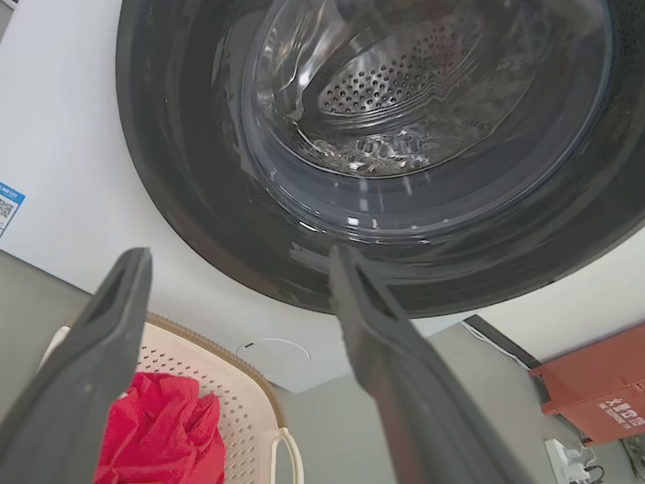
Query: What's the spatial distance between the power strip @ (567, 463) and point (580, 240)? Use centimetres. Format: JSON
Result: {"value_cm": 112.3}
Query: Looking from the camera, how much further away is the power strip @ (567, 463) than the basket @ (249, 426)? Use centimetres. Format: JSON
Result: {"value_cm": 79.9}
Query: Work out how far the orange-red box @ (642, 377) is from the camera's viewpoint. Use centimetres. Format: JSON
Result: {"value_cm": 142.5}
